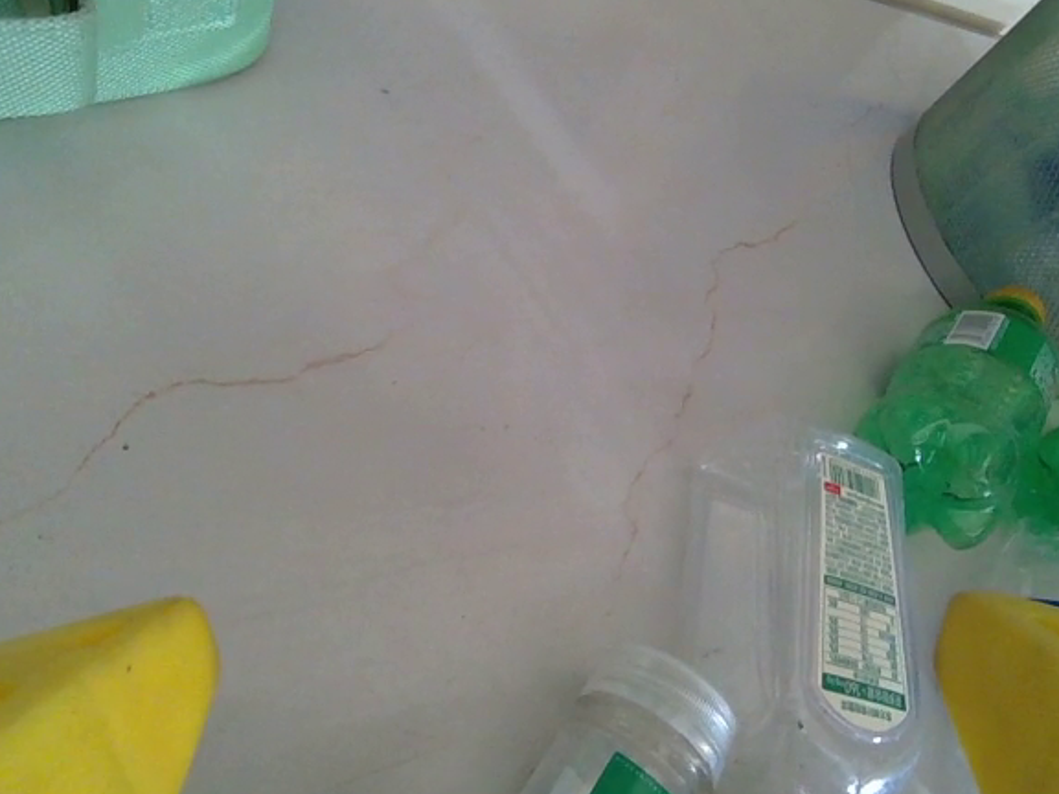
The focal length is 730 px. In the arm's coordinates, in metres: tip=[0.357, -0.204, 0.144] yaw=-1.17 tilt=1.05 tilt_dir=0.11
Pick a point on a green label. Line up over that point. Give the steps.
Green label: at (620, 771)
Where the gripper would land: (364, 715)
Offset right in the image ~ 0.052 m
Offset up in the image ~ -0.014 m
Image right, in the arm's axes = (cos(yaw), sin(yaw)) = (cos(-1.17), sin(-1.17)) = (0.390, -0.921)
Image up, in the arm's axes = (-sin(yaw), cos(yaw)) = (0.921, 0.390)
Move = offset right * image right + offset up * image up = 0.052 * (0.390, -0.921) + (-0.014) * (0.921, 0.390) = (0.007, -0.053) m
New position = tip + move = (0.357, -0.204) + (0.007, -0.053) = (0.364, -0.257) m
Distance to move = sqrt(0.007**2 + (-0.053)**2) = 0.053 m
Lined up before moving (within 0.02 m)? 0.053 >= 0.02, so no
